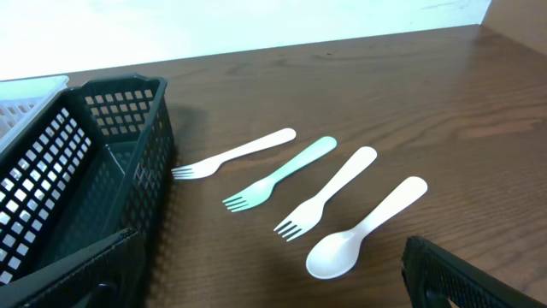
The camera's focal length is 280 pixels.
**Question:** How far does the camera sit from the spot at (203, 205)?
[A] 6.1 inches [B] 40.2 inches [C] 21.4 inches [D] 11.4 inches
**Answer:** D

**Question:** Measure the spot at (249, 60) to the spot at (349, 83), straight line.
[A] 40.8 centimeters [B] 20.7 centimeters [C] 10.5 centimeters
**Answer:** B

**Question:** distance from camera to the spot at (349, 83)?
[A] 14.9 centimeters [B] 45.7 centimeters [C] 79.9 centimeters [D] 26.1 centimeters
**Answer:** B

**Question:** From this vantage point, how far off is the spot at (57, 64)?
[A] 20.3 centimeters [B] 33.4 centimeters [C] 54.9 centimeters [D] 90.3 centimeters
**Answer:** C

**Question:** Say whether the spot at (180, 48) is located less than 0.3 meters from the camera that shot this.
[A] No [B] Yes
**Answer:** A

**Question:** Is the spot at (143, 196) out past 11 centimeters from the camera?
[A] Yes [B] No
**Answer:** A

